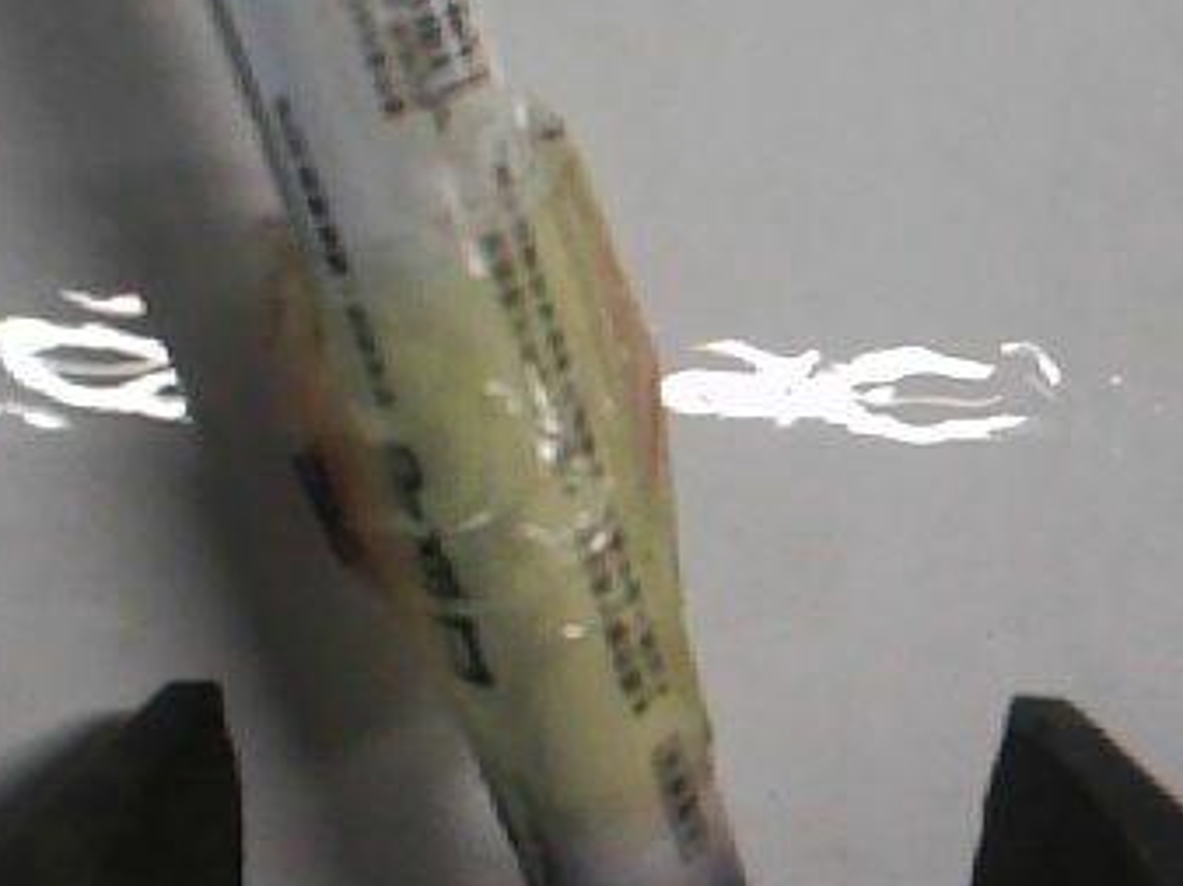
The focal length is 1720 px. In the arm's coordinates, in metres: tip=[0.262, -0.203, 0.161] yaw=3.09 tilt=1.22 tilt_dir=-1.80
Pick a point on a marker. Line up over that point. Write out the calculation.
Marker: pixel (449, 355)
Spot straight below the gripper: (618, 813)
Gap right in the picture: about -0.024 m
Gap up in the picture: about 0.013 m
Picture right, in the arm's axes = (cos(yaw), sin(yaw)) = (cos(3.09), sin(3.09)) = (-0.999, 0.052)
Picture up, in the arm's axes = (-sin(yaw), cos(yaw)) = (-0.052, -0.999)
Move = gap right * picture right + gap up * picture up = -0.024 * (-0.999, 0.052) + 0.013 * (-0.052, -0.999) = (0.023, -0.014) m
Goal = tip + move = (0.262, -0.203) + (0.023, -0.014) = (0.285, -0.217) m
Length of the move = sqrt(0.023^2 + (-0.014)^2) = 0.027 m
Already lined up (within 0.02 m)? 0.027 >= 0.02, so no
